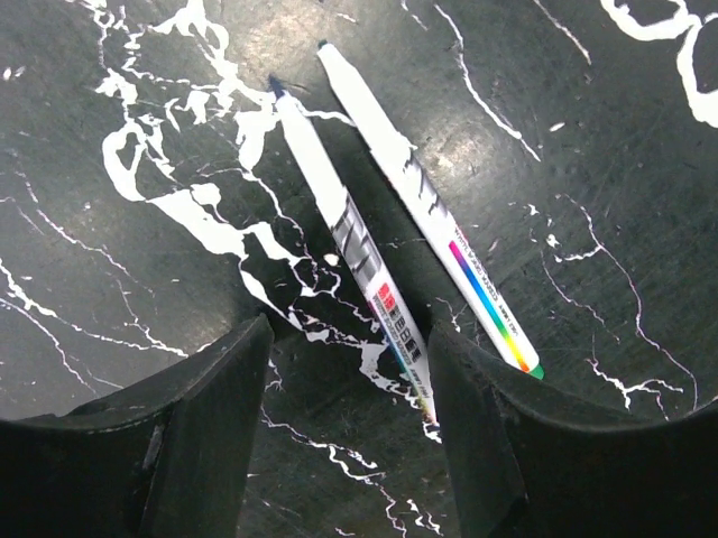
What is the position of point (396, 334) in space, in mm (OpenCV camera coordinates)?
(15, 21, 147)

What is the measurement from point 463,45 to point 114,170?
0.106 metres

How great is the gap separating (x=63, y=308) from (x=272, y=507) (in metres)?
0.112

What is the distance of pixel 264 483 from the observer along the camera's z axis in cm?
17.6

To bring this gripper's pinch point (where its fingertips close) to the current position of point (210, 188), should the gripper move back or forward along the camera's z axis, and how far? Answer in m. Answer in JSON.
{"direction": "back", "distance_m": 0.018}

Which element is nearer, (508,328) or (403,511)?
(508,328)

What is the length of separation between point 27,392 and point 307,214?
11.9cm

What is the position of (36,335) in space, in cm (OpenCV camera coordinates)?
(-10.5, 2.1, 14.6)

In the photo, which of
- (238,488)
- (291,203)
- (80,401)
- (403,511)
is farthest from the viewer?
(403,511)

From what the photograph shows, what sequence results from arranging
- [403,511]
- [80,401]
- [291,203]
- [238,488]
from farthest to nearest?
[403,511] → [80,401] → [291,203] → [238,488]

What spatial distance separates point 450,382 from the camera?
0.112 metres

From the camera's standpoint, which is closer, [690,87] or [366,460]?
[690,87]

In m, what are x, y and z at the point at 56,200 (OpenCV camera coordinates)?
(-0.088, -0.021, 0.130)

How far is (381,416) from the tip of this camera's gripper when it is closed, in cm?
4.2

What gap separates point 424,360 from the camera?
0.153 metres

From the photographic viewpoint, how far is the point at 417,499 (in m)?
0.184

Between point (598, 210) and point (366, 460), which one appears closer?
point (598, 210)

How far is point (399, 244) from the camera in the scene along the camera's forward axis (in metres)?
0.142

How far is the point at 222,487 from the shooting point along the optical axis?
0.100 m

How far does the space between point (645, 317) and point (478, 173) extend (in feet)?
0.281

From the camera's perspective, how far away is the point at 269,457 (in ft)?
0.561

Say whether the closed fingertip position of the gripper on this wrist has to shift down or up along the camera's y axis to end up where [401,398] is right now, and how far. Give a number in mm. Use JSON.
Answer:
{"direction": "down", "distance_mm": 28}

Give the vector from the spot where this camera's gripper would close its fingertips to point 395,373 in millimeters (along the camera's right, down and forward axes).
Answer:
(18, 18, 11)

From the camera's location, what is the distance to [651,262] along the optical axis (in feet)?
0.491

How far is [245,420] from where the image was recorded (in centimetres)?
11.9

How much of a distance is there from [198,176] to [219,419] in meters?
0.071

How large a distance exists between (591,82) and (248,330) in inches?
4.87
